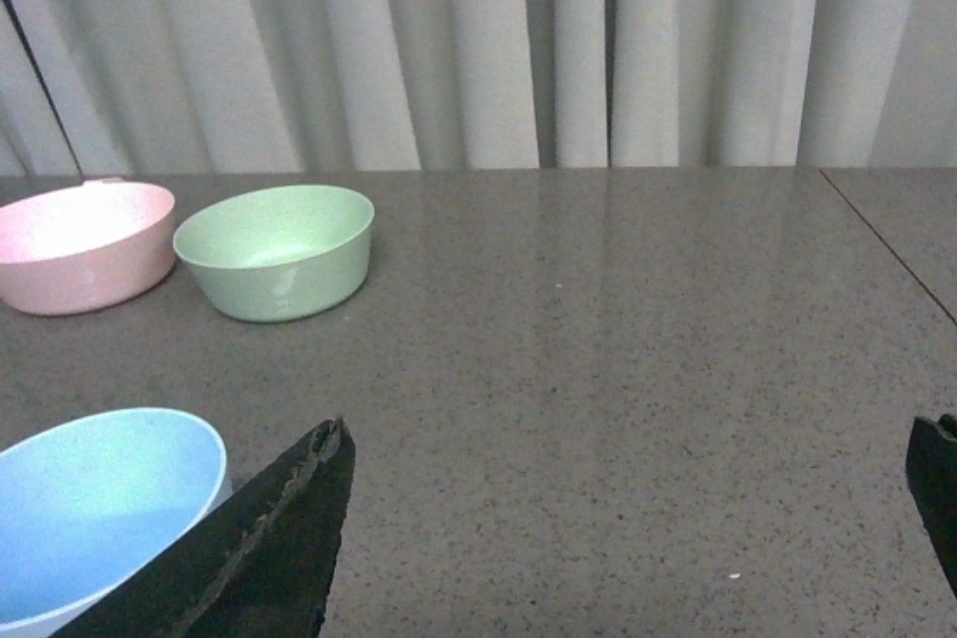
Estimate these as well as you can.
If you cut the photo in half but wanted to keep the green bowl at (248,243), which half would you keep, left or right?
left
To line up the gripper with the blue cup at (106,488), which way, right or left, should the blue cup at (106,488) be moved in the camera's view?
right
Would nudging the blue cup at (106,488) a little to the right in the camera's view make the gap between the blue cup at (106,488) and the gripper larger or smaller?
smaller
